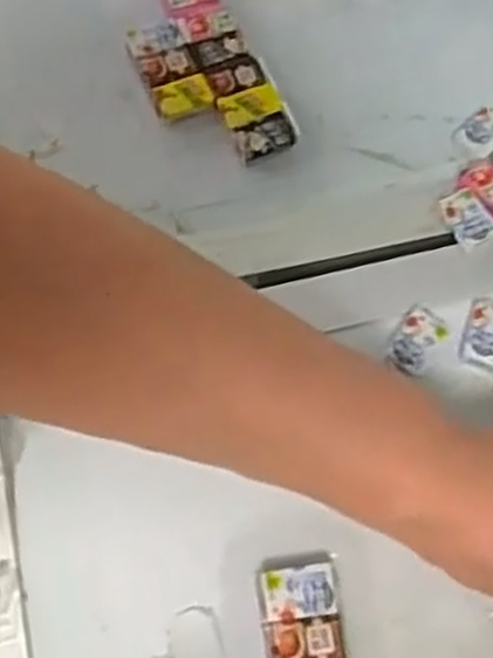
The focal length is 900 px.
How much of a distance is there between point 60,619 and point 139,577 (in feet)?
0.099

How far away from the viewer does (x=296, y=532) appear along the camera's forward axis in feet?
1.105

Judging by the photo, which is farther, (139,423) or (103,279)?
(139,423)

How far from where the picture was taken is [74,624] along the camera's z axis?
1.074 feet

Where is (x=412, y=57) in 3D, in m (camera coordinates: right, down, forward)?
(0.080, -0.130, 0.419)

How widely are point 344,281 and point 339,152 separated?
6.4 cm

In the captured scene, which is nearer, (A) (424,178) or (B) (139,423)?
(B) (139,423)

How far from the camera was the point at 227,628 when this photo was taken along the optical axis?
0.328 meters

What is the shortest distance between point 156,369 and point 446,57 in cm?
24.6

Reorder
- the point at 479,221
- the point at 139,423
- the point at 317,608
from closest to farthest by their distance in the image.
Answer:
the point at 139,423 < the point at 317,608 < the point at 479,221

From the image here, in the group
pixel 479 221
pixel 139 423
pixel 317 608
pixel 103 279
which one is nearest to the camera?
pixel 103 279

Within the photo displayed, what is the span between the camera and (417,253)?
38.1 centimetres

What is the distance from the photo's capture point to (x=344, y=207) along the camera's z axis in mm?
391

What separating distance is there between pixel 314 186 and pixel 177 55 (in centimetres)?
8.8

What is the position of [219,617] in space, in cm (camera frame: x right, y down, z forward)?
(-0.9, 10.0, 33.0)

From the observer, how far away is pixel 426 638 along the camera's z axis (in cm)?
32.9

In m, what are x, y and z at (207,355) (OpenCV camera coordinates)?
(-0.011, 0.007, 0.262)

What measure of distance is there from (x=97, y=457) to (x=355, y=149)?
175 mm

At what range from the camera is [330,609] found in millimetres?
325

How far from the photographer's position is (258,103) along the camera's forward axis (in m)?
0.394

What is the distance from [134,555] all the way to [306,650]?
0.069 meters

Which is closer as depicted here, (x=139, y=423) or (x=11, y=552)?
(x=139, y=423)

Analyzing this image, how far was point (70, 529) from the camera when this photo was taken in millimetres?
338
